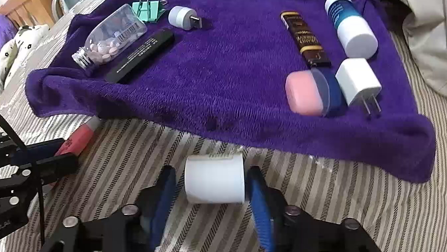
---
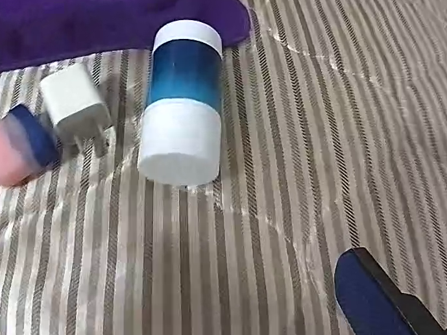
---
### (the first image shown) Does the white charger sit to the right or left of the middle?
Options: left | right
right

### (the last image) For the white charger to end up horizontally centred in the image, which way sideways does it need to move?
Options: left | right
right

